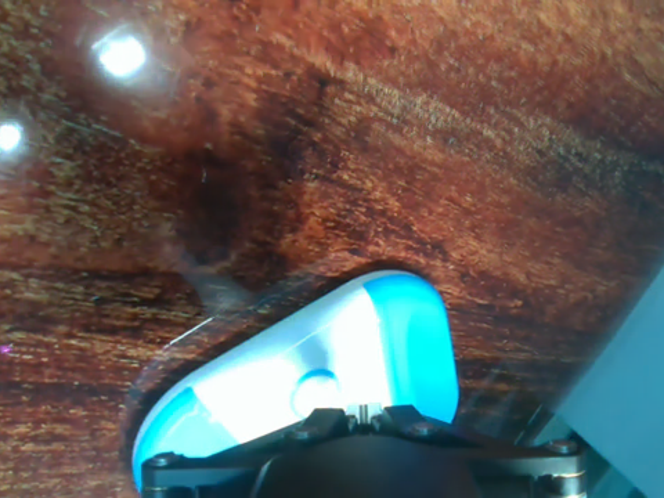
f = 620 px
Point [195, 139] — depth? It's about 23.7 centimeters away.
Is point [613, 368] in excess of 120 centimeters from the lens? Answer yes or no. no
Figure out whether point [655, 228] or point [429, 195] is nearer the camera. That would be point [429, 195].
